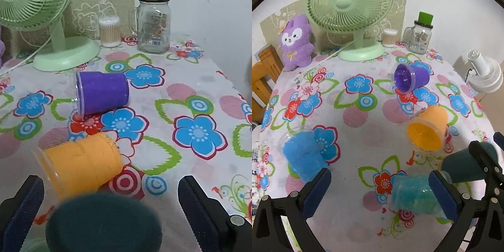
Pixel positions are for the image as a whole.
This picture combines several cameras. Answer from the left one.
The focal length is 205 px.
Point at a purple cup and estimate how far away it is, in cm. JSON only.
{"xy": [104, 93], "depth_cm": 28.7}
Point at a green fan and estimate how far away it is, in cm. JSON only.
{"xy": [46, 6], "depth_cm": 31.9}
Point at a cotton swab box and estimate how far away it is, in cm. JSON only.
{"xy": [110, 31], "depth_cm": 48.5}
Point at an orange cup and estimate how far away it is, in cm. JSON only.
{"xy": [84, 166], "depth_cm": 19.0}
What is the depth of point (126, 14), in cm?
52.6
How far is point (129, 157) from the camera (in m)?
0.257
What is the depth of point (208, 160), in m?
0.239
